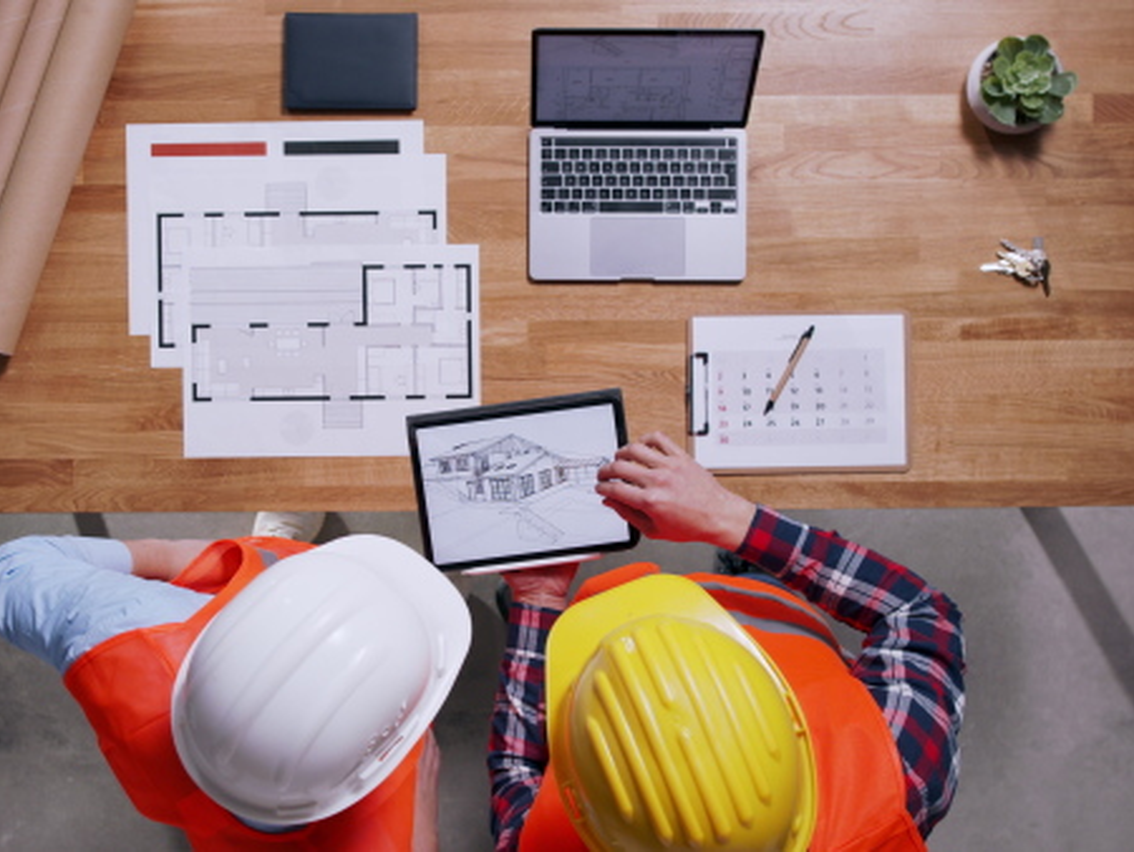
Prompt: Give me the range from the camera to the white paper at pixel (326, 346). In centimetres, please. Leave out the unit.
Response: 143.5

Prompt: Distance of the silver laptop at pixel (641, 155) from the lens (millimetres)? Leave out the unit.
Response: 1404

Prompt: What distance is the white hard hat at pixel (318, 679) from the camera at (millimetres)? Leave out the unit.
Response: 998

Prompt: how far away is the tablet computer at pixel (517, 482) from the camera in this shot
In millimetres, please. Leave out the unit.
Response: 1344

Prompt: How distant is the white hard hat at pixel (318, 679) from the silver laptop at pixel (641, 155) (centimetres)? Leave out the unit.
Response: 82.5

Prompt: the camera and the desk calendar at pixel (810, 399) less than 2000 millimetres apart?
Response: yes

